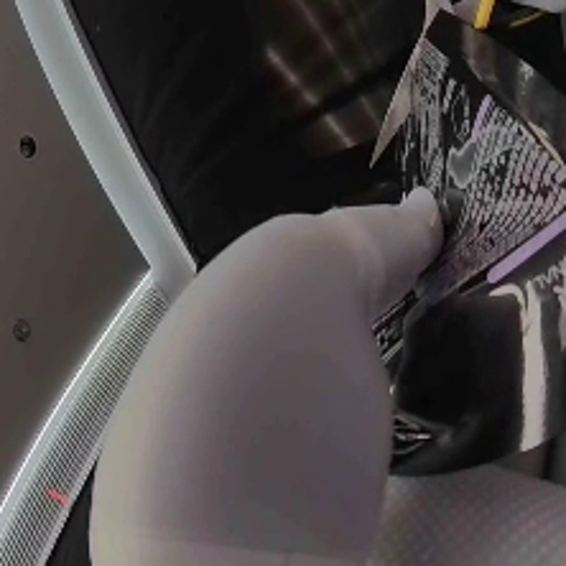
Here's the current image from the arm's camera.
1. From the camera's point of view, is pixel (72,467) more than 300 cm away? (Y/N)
N.
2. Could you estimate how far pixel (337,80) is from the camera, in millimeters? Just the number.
1156
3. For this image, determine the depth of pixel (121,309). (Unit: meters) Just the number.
1.419
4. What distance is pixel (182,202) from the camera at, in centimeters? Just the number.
162.4
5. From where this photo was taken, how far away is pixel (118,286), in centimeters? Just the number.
142.2
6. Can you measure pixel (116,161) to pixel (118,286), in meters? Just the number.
0.428
